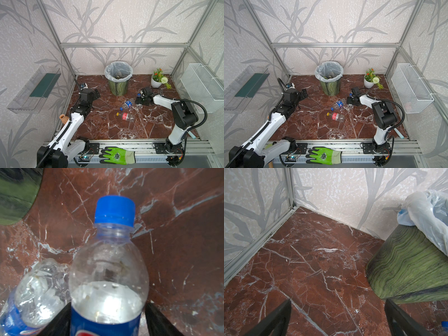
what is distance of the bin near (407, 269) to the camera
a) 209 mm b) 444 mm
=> a
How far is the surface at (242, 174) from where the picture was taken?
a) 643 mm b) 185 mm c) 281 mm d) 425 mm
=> c
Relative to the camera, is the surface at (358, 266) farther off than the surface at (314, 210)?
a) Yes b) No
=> b
